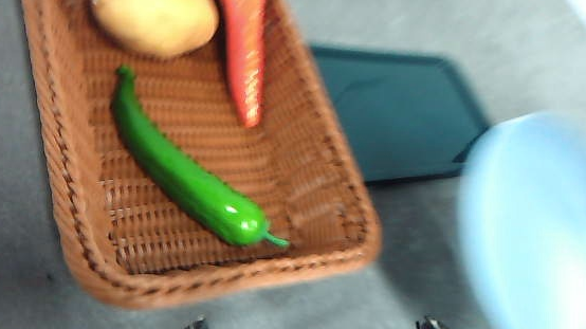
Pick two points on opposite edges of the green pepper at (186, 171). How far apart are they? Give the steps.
Physical size ≈ 14.0 cm
Edges: (114, 95), (253, 243)
Size in pixels = √((253 − 114)² + (243 − 95)²) = 203 px
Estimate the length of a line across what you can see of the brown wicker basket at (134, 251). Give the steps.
Physical size ≈ 19.6 cm
Edges: (44, 151), (331, 108)
Size in pixels = √((331 − 44)² + (151 − 108)²) = 290 px
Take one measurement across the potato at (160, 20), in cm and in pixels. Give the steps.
Physical size ≈ 8.4 cm
Edges: (97, 20), (218, 20)
Size in pixels = 218 − 97 = 121 px
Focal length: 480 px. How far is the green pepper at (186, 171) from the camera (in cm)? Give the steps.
Distance = focal length × physical size / size in pixels = 480 × 14.0 / 203 = 33.1 cm
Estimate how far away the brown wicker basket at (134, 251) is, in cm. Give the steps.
Distance = focal length × physical size / size in pixels = 480 × 19.6 / 290 = 32.4 cm
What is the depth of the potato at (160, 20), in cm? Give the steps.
Distance = focal length × physical size / size in pixels = 480 × 8.4 / 121 = 33.3 cm
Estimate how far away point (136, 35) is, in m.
0.334
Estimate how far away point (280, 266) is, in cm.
28.3
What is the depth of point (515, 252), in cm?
34.9
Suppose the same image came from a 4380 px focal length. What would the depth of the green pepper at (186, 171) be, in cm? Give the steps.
Distance = focal length × physical size / size in pixels = 4380 × 14.0 / 203 = 302.1 cm
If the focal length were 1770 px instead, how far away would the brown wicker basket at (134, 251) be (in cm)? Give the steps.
Distance = focal length × physical size / size in pixels = 1770 × 19.6 / 290 = 119.6 cm
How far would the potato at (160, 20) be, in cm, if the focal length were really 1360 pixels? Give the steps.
Distance = focal length × physical size / size in pixels = 1360 × 8.4 / 121 = 94.4 cm
